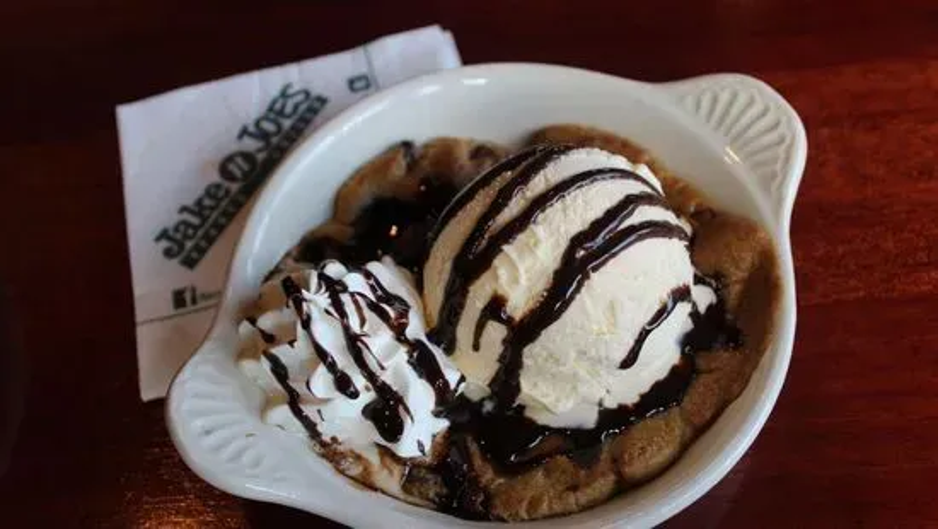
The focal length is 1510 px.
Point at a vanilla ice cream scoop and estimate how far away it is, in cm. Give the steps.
Pixel: (563, 284)
Edges: (529, 417), (594, 151)
Span in pixels = √((594 − 529)² + (417 − 151)²) = 274 px
Physical span ≈ 7.7 cm
Depth = focal length × physical span / span in pixels = 1510 × 7.7 / 274 = 42.4 cm
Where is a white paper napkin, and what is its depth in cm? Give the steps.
Pixel: (224, 169)
Edges: (138, 367), (432, 26)
Span in pixels = √((432 − 138)² + (367 − 26)²) = 450 px
Physical span ≈ 15.3 cm
Depth = focal length × physical span / span in pixels = 1510 × 15.3 / 450 = 51.3 cm
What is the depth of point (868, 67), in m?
0.513
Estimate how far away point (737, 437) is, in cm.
41.7
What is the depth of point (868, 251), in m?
0.477
